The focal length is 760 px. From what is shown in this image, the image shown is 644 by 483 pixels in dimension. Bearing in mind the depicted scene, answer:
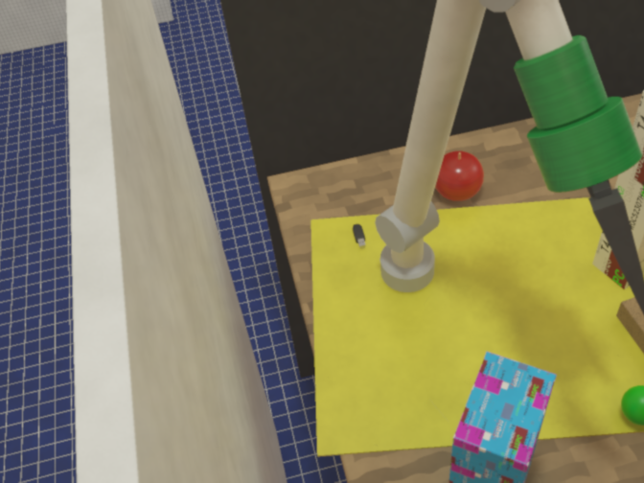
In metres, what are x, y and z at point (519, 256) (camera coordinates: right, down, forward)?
(0.258, 0.019, 0.989)

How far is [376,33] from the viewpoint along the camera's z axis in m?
1.139

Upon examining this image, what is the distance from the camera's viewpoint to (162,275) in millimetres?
434

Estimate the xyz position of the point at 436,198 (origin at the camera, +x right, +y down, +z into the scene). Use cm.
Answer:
(16.1, -6.0, 107.1)

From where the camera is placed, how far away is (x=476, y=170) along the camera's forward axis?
3.359 ft

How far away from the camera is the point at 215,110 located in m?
2.479

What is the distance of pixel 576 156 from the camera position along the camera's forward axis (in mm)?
591

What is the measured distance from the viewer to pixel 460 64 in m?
0.664

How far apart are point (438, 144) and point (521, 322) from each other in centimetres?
28.6

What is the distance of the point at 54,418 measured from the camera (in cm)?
180.2

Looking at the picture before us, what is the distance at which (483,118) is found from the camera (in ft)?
4.325

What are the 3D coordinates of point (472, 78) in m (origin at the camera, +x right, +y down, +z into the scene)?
(0.248, -0.268, 1.246)

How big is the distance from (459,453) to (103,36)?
0.452 metres

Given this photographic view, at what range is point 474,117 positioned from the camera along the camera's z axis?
131.2 cm
